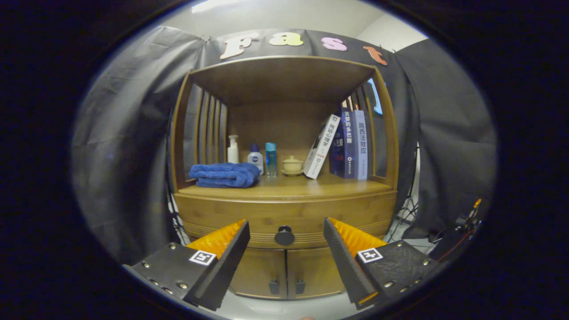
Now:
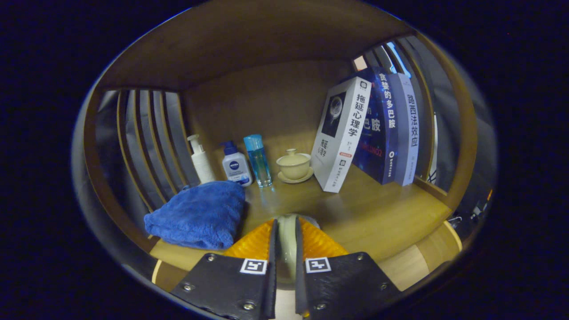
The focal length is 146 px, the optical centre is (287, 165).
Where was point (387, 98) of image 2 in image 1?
[347, 126]
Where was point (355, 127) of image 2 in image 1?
[327, 141]
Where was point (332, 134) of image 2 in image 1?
[316, 147]
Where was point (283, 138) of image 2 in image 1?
[289, 151]
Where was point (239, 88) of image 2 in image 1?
[267, 114]
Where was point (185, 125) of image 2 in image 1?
[226, 129]
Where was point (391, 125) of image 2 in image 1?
[349, 141]
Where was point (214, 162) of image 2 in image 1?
[240, 157]
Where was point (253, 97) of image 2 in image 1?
[275, 122]
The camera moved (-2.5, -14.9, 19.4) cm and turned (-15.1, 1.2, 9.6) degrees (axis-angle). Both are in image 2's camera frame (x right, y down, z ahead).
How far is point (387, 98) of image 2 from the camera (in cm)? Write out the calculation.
In image 1: (347, 126)
Lens distortion: too large to triangulate
Depth by eye ≈ 18.6 cm
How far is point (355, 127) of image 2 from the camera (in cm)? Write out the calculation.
In image 1: (327, 141)
Lens distortion: too large to triangulate
Depth by eye ≈ 22.3 cm
